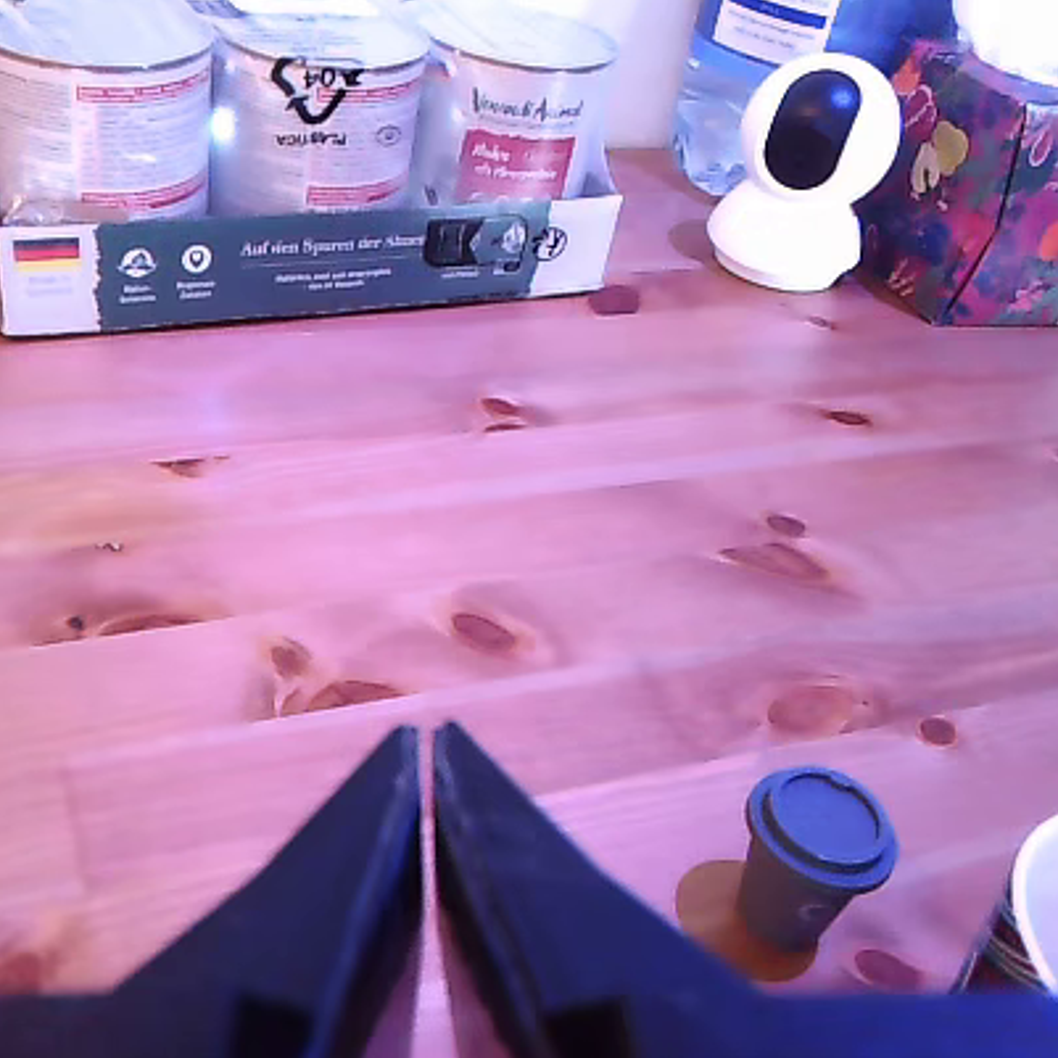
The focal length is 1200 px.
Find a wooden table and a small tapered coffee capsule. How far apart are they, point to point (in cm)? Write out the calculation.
Wooden table: at (312, 515), depth ≈ 44.6 cm
Small tapered coffee capsule: at (811, 858), depth ≈ 29.5 cm
Gap in the image plane ≈ 15.2 cm
Depth gap = 44.6 − 29.5 = 15.1 cm
Total distance = √(gap in the image plane² + depth gap²) = √(15.2² + 15.1²) = 21.4 cm
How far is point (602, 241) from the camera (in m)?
0.610
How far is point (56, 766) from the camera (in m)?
0.339
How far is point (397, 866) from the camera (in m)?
0.108
